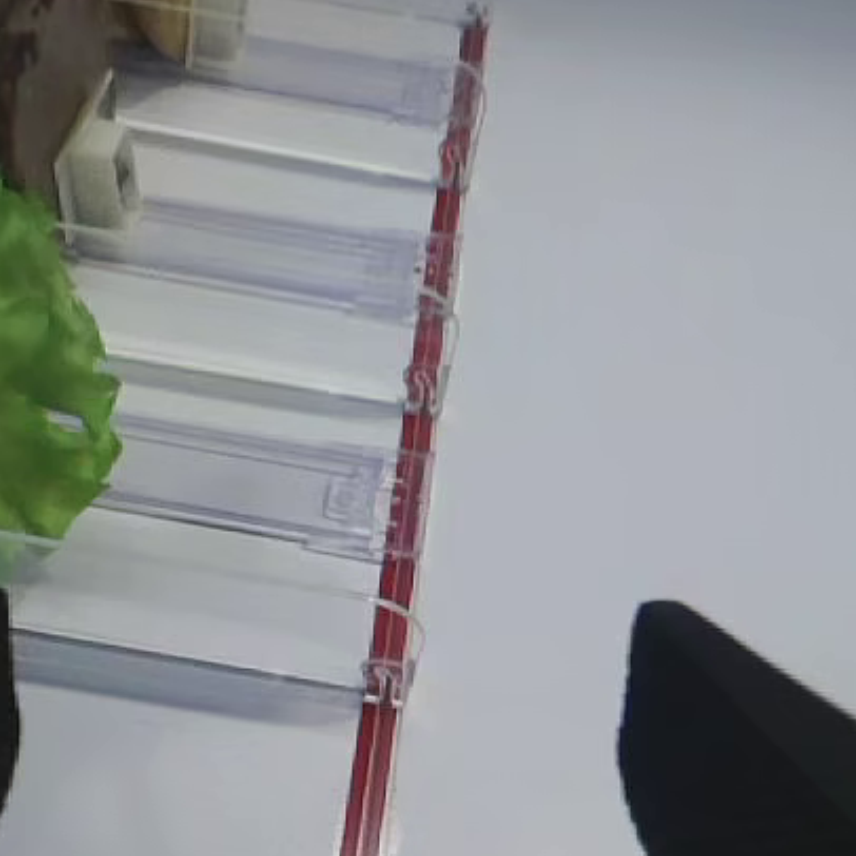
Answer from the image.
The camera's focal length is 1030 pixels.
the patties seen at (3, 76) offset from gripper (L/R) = Left by 10 centimeters.
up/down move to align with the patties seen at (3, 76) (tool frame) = Up by 5 centimeters.
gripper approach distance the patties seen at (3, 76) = 23 centimeters.
